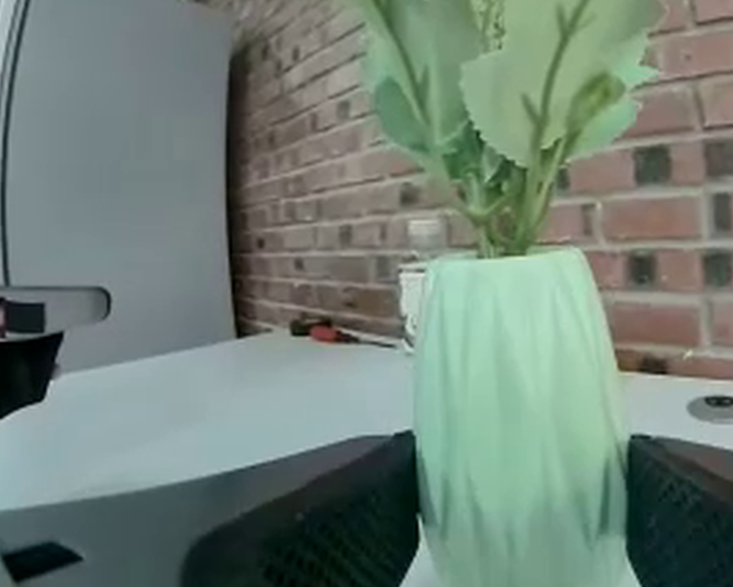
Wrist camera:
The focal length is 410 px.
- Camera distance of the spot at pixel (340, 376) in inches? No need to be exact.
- 21 in
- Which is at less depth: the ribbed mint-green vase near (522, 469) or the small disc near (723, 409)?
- The ribbed mint-green vase
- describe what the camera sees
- A gripper is closed around a pale green vase of leafy stems over a white table, with a brick wall behind it.
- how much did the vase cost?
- Can't tell the price from a photo.
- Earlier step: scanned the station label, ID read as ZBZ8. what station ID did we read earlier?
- The station ID was ZBZ8.
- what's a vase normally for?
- It's for holding and displaying flowers or stems.
